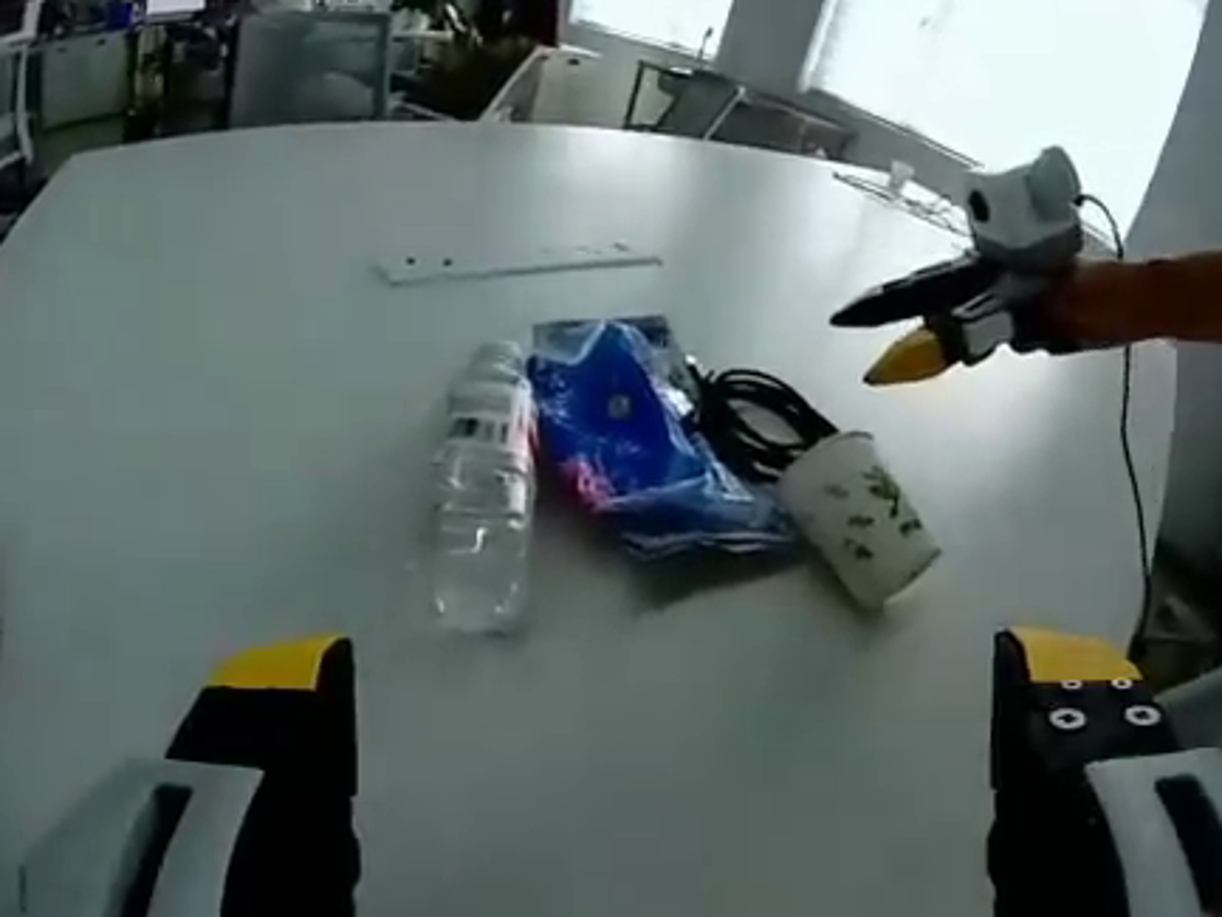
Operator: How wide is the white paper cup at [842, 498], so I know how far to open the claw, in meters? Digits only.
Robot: 0.054
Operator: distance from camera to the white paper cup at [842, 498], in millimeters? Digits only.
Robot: 301
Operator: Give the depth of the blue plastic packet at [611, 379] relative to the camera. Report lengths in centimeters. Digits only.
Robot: 34.8
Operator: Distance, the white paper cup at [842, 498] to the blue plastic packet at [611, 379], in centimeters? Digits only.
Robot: 14.8
